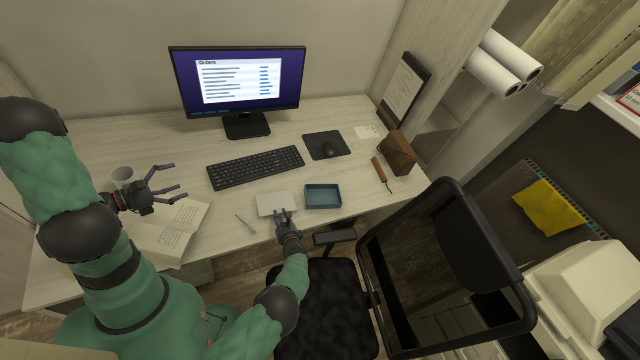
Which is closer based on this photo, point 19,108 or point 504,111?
point 19,108

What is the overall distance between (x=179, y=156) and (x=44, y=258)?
556 mm

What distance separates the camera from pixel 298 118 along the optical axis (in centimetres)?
148.4

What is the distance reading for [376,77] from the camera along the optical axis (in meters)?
1.662

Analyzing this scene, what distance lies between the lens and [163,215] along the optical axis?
0.988 m

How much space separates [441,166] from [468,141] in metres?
0.276

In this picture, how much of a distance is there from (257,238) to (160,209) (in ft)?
1.276

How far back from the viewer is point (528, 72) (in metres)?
0.970

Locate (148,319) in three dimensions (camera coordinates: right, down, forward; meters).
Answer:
(-0.430, 0.349, 0.646)

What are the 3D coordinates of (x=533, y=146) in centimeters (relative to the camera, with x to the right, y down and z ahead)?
(118.3, -18.6, 142.9)

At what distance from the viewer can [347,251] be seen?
1.874 m

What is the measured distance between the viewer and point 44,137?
16.01 inches

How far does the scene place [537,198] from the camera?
135.2cm

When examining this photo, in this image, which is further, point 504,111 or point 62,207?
point 504,111

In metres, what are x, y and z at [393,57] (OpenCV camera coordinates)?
(0.425, -0.708, 1.490)

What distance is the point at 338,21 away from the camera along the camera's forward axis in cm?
128.8

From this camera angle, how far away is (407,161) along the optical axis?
127.5cm

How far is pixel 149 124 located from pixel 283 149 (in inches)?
25.68

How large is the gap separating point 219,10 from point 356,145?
887 mm

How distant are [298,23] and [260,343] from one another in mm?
1283

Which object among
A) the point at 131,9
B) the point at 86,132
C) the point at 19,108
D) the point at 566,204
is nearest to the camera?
the point at 19,108

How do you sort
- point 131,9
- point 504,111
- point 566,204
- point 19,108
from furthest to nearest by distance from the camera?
point 504,111, point 566,204, point 131,9, point 19,108

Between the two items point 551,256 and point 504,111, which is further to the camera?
point 504,111
